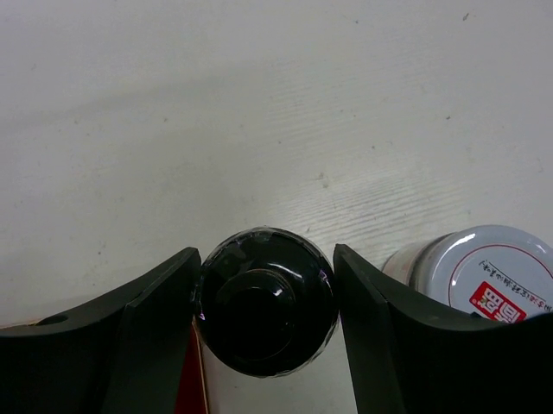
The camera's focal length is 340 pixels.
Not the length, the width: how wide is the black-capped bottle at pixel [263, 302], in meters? Approximately 0.050 meters.
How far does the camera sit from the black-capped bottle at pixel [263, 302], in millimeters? That's 96 millimeters.
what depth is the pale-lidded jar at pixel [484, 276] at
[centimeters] I'd say 14.0 centimeters.
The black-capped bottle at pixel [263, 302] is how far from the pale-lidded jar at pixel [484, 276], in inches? I get 3.9 inches.
